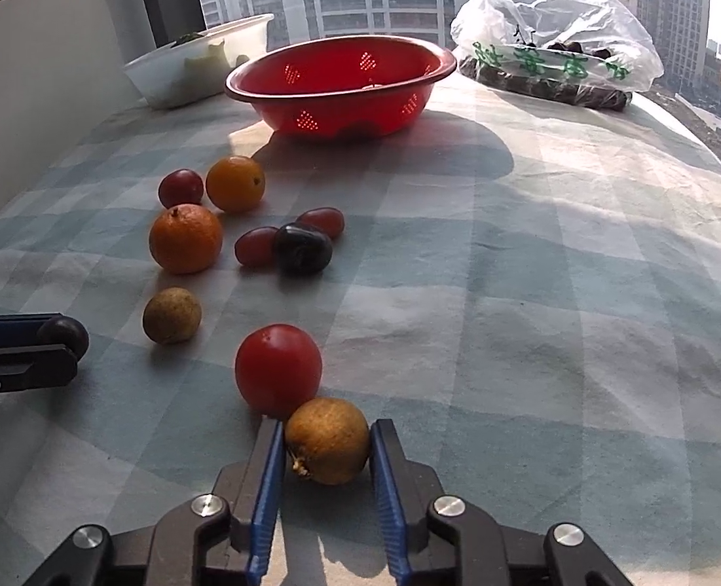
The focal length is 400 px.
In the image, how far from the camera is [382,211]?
227 mm

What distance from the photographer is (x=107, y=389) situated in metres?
0.15

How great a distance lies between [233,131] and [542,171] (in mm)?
276

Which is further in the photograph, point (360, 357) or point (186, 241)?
point (186, 241)

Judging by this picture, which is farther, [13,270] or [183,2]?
[183,2]

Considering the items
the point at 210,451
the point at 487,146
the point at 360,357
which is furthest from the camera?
the point at 487,146

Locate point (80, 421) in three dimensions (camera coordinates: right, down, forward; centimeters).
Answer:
(-12.4, 5.5, 14.0)

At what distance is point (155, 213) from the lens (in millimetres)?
253

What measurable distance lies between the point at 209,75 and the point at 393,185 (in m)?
0.34

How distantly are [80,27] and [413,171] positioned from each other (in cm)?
64.4

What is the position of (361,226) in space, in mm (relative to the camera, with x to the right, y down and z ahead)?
(1, -36, 218)

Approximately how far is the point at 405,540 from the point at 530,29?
22.88 inches

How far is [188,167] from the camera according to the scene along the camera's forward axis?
305 millimetres

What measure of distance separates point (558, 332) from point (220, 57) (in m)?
0.48

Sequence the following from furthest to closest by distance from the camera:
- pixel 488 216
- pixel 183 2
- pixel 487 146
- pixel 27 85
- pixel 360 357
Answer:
pixel 183 2 → pixel 27 85 → pixel 487 146 → pixel 488 216 → pixel 360 357

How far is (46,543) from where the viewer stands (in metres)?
0.10

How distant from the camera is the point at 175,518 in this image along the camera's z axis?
67 mm

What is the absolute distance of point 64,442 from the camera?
132 millimetres

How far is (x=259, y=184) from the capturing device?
23.3cm

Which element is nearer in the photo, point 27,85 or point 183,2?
point 27,85

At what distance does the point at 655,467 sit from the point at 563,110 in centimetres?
36.6

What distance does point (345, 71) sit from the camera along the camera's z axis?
378 mm

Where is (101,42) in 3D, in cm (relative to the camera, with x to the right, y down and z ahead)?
(-43.6, -45.9, 49.6)
